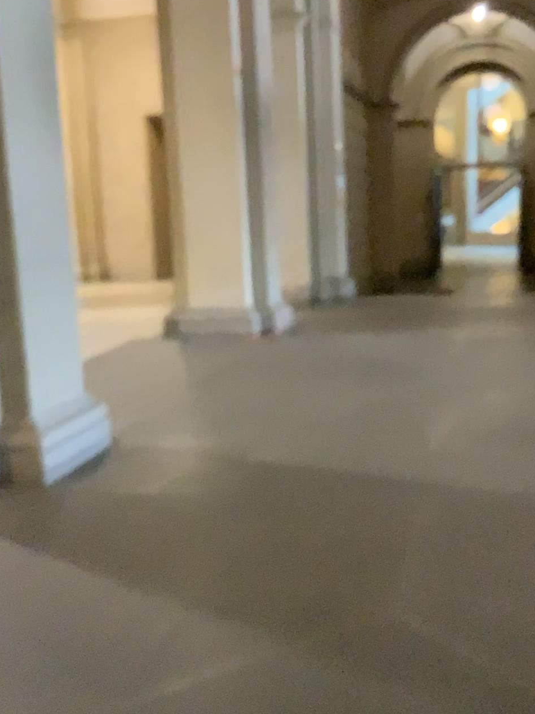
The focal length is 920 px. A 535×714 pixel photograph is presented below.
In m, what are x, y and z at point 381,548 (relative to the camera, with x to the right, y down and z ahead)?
(0.38, 0.64, 3.05)

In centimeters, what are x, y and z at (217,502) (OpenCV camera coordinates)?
(-20, 57, 360)

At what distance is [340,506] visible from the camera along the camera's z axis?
3.48 m

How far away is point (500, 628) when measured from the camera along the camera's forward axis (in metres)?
2.45

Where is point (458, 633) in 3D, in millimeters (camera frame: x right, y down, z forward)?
(507, 733, 2438)

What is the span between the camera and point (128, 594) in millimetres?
2796

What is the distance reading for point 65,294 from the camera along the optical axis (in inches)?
166

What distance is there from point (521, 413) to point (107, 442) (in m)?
2.11

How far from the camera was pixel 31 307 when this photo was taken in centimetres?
406

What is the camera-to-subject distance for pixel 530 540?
307 centimetres

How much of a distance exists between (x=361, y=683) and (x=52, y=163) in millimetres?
2817

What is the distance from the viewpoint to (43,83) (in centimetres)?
407

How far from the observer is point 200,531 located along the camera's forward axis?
329 centimetres

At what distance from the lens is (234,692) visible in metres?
2.20
